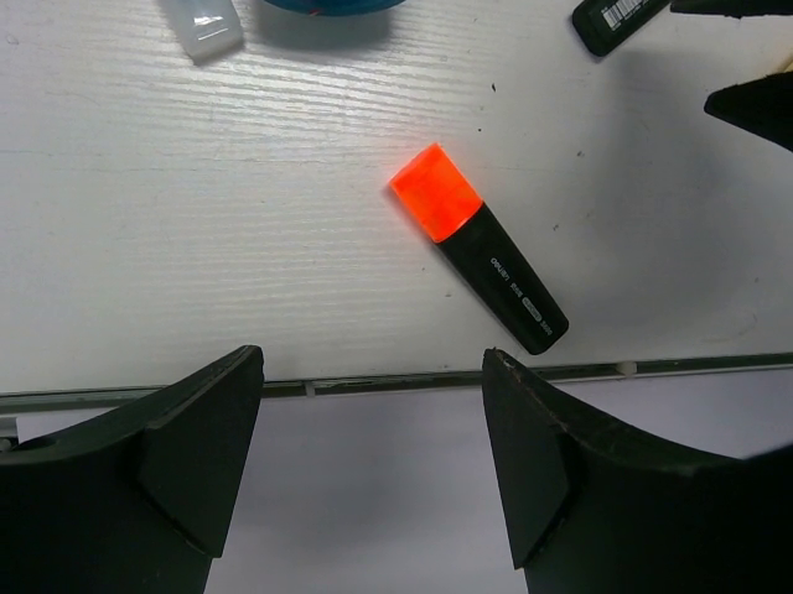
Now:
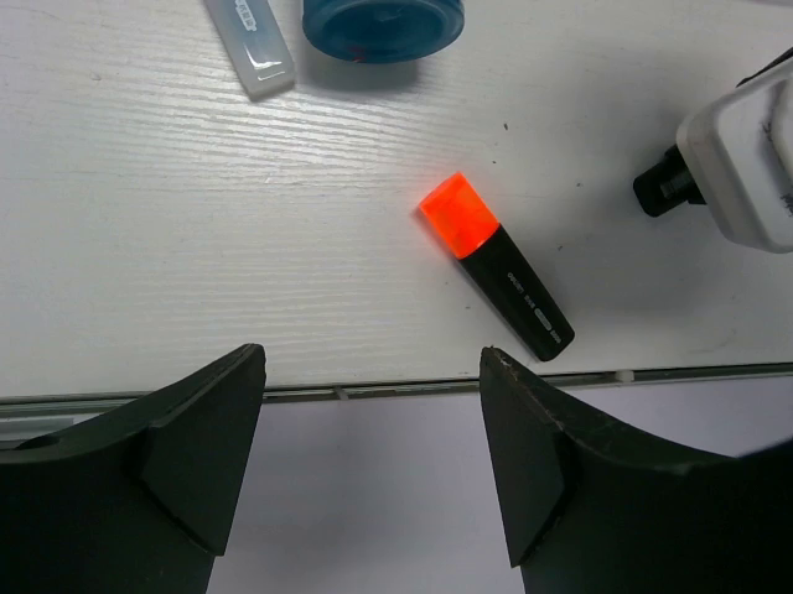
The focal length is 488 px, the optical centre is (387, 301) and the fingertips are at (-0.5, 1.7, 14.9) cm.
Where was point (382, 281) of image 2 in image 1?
[350, 268]
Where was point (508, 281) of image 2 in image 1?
[491, 268]
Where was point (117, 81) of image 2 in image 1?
[38, 44]
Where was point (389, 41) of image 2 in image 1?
out of view
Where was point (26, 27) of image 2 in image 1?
out of view
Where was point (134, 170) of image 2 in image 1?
[65, 147]
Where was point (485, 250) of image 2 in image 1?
[465, 232]
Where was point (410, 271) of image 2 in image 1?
[382, 256]
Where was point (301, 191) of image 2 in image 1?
[256, 168]
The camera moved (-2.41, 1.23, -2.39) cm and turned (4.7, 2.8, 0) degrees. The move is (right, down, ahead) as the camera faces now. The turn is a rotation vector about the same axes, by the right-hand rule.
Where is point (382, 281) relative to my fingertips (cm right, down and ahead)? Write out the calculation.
Match in image 1: (350, 268)
Lens distortion: small
With the camera's turn undone = (350, 268) rotated by (-4.7, -2.8, 0) degrees = (326, 308)
Disparity in x = 326 - 382 = -56 px
Pixels from centre = 326 - 387 = -61 px
Depth = (focal length * move right - pixels from centre * move ahead) / disparity = (488 * (-2.41) - (-61) * (-2.39)) / (-56) = (-1176.08 - 145.79) / (-56) = -1321.87 / (-56) = 23.6 cm
Right of the camera = (x - centre x) * depth / focal length = (382 - 387) * 23.6 / 488 = -0.2 cm
Down from the camera = (y - centre y) * depth / focal length = (281 - 301) * 23.6 / 488 = -1.0 cm
From the fingertips = (right, down, depth) - fingertips = (-0.2, -1.0, 23.6) - (-0.5, 1.7, 14.9) = (0.3, -2.7, 8.7) cm
If I closed now, would that point be between the fingertips? no
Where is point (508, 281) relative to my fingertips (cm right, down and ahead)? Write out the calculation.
Match in image 1: (491, 268)
Lens distortion: small
With the camera's turn undone = (491, 268) rotated by (-4.7, -2.8, 0) degrees = (466, 308)
Disparity in x = 466 - 508 = -42 px
Pixels from centre = 466 - 387 = 79 px
Depth = (focal length * move right - pixels from centre * move ahead) / disparity = (488 * (-2.41) - 79 * (-2.39)) / (-42) = (-1176.08 - (-188.81)) / (-42) = -987.27 / (-42) = 23.5 cm
Right of the camera = (x - centre x) * depth / focal length = (508 - 387) * 23.5 / 488 = 5.8 cm
Down from the camera = (y - centre y) * depth / focal length = (281 - 301) * 23.5 / 488 = -1.0 cm
From the fingertips = (right, down, depth) - fingertips = (5.8, -1.0, 23.5) - (-0.5, 1.7, 14.9) = (6.3, -2.7, 8.6) cm
If I closed now, would that point be between the fingertips? no
